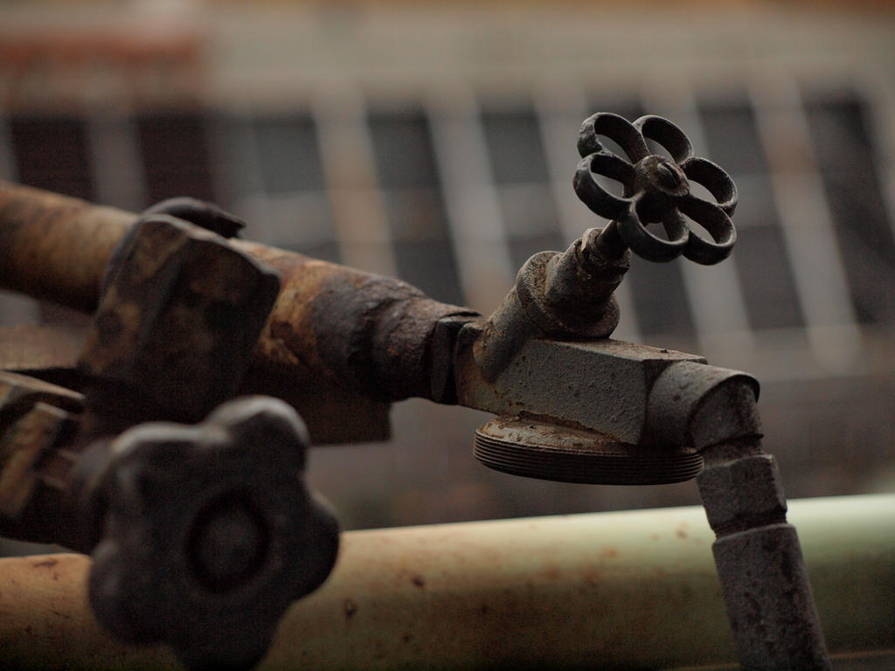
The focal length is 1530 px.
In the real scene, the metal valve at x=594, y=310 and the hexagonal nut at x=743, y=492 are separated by 0.095 metres, point to point.
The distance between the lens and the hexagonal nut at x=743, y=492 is 0.511 metres.
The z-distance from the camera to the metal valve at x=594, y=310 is 0.570 metres.
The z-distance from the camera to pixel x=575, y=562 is 0.644 metres.
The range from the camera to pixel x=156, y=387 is 0.491 metres.
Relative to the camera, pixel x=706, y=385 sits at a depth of 0.521 metres.
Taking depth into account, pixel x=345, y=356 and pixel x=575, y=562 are 0.131 metres apart.
